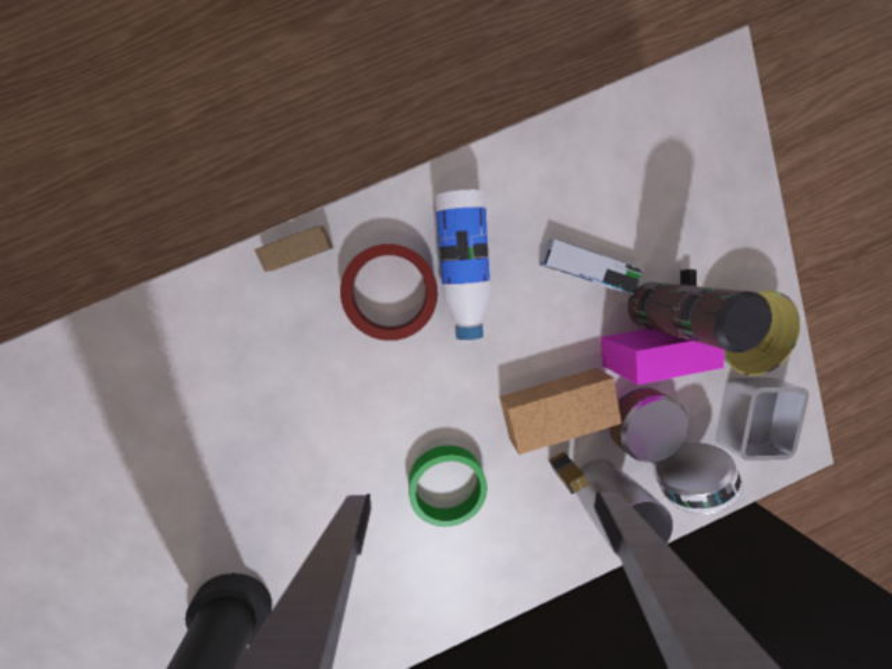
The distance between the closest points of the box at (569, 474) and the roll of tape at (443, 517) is 0.083 meters.
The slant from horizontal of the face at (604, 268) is 0°.
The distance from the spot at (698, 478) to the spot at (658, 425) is 0.069 meters.
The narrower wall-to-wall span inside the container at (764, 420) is 0.066 meters.
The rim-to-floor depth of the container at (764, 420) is 0.032 meters.
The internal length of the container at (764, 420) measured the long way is 0.082 meters.
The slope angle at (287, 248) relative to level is 0°.
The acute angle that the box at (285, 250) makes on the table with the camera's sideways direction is 20°.
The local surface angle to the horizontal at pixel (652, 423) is 0°.
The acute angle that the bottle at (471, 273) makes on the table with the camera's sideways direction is 85°.
